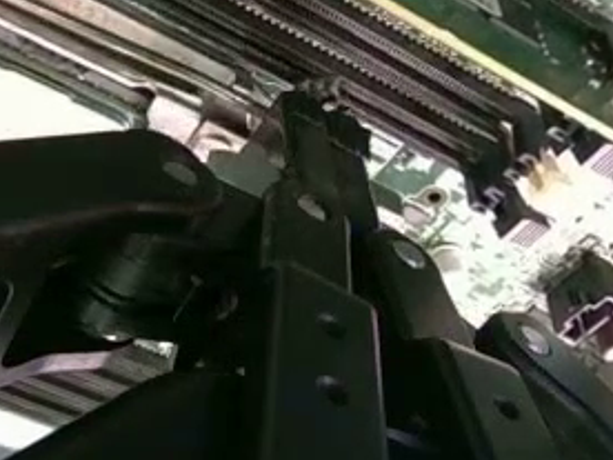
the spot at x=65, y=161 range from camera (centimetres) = 10.3
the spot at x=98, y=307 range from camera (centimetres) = 10.8
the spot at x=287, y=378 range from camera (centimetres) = 8.4
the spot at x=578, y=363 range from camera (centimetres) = 12.6
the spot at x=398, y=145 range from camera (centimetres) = 17.0
